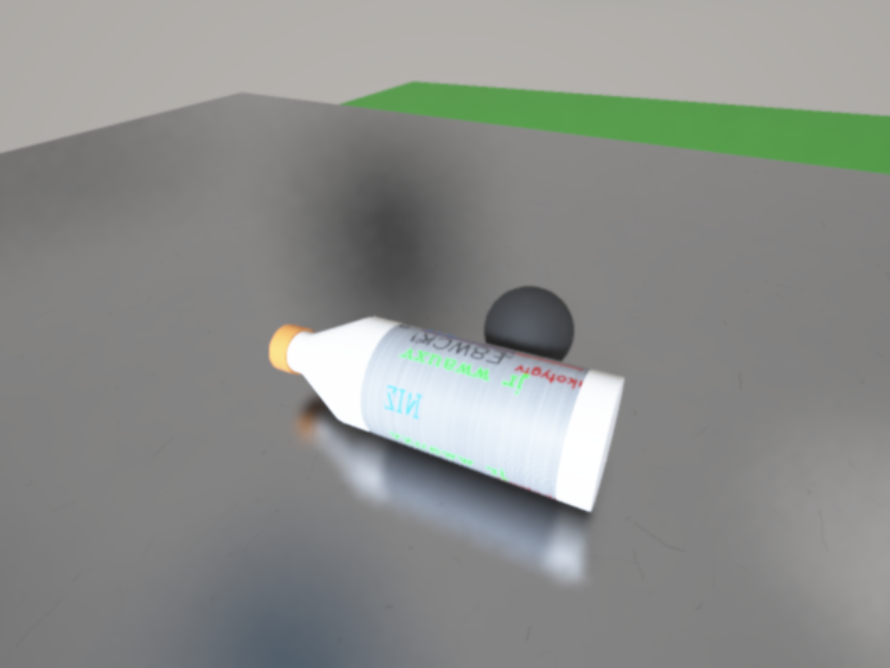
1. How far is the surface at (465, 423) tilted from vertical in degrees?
31 deg.
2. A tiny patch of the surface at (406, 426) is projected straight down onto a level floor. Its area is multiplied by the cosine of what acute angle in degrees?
82 deg.
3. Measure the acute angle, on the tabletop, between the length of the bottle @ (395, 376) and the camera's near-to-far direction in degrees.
59 deg.
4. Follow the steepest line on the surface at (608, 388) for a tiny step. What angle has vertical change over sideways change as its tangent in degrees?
6 deg.
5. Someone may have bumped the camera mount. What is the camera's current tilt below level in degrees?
38 deg.
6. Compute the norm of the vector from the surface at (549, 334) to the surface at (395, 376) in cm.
10 cm.
